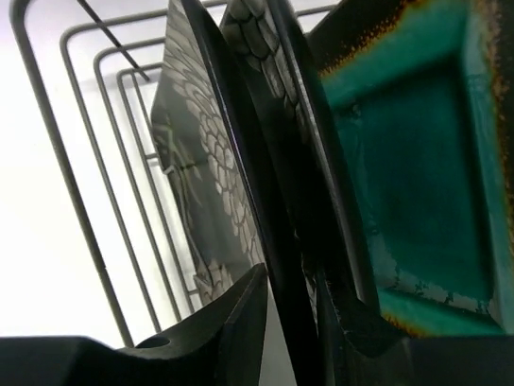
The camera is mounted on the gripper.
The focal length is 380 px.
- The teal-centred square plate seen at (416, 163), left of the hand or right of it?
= right
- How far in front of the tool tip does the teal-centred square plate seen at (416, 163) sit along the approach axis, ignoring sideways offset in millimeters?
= 58
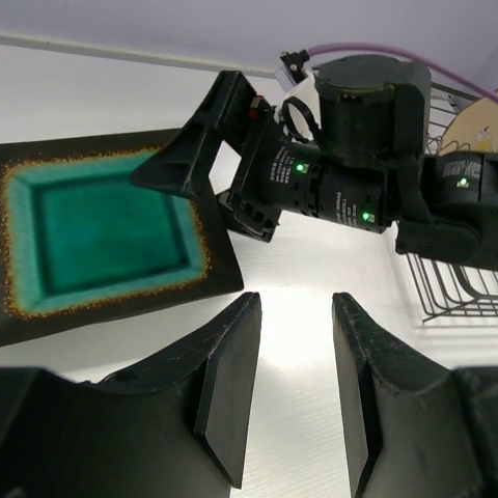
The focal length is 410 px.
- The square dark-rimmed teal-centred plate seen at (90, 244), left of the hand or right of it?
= left
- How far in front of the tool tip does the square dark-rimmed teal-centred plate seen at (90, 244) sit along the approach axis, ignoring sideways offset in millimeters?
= 153
